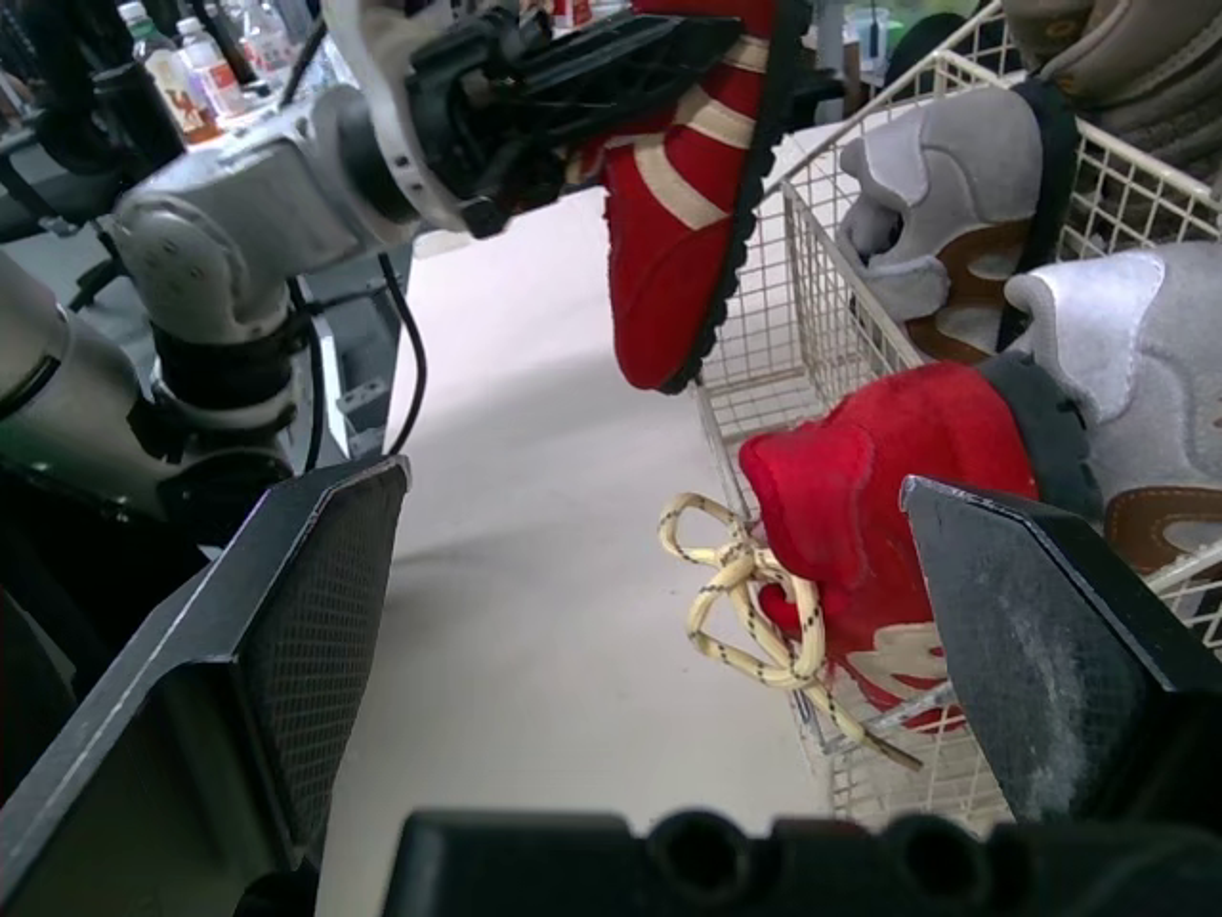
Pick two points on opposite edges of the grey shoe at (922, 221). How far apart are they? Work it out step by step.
True span ≈ 6.6 cm
Endpoints: (845, 218), (1028, 227)
Span in pixels = √((1028 − 845)² + (227 − 218)²) = 183 px
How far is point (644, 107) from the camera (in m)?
0.228
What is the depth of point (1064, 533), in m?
0.074
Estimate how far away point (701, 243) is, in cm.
25.6
